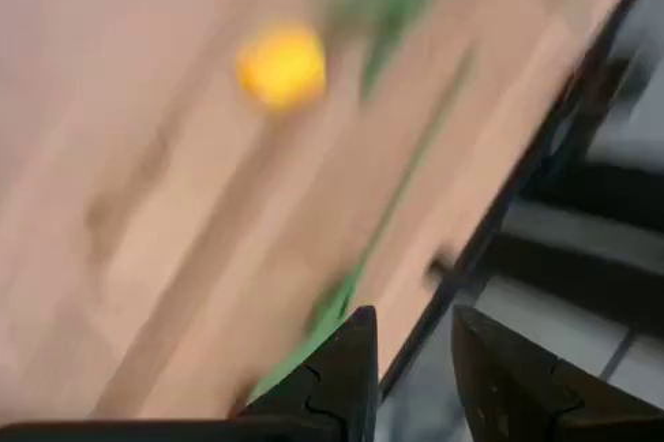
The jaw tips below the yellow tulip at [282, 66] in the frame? yes
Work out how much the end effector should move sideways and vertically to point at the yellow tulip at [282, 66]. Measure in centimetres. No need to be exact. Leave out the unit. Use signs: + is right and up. (-6, 6)
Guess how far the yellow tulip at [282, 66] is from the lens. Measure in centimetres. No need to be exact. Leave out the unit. 24
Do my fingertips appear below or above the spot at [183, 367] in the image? above
